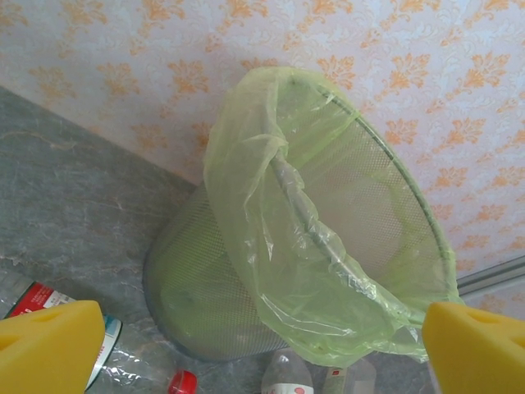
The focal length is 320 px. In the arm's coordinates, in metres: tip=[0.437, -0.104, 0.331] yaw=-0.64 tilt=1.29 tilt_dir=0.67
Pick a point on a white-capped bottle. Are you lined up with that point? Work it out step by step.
White-capped bottle: at (287, 375)
Where the gripper would land if lowered vertically: below the picture
Gap right in the picture: about 0.254 m
Gap up in the picture: about 0.069 m
Picture right, in the arm's axes = (cos(yaw), sin(yaw)) = (cos(-0.64), sin(-0.64)) = (0.802, -0.597)
Picture up, in the arm's axes = (-sin(yaw), cos(yaw)) = (0.597, 0.802)
Move = gap right * picture right + gap up * picture up = 0.254 * (0.802, -0.597) + 0.069 * (0.597, 0.802) = (0.245, -0.096) m
New position = tip + move = (0.437, -0.104) + (0.245, -0.096) = (0.682, -0.200) m
Length of the move = sqrt(0.245^2 + (-0.096)^2) = 0.263 m
Lined up (within 0.02 m)? 0.263 >= 0.02, so no
